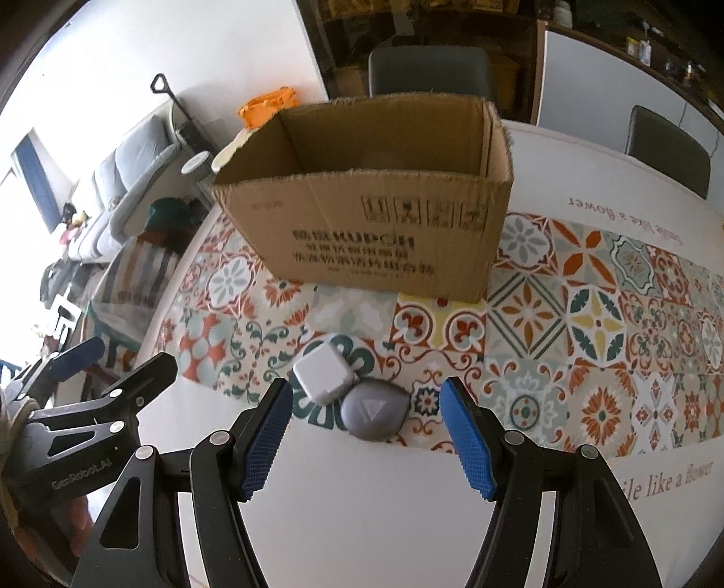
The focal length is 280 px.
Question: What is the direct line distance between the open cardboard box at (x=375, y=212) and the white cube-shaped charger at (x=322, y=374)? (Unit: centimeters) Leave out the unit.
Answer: 13.8

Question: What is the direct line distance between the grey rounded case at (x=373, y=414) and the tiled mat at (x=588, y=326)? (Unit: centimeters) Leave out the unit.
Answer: 24.0

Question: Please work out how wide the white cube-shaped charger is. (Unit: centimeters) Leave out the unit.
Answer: 4.5

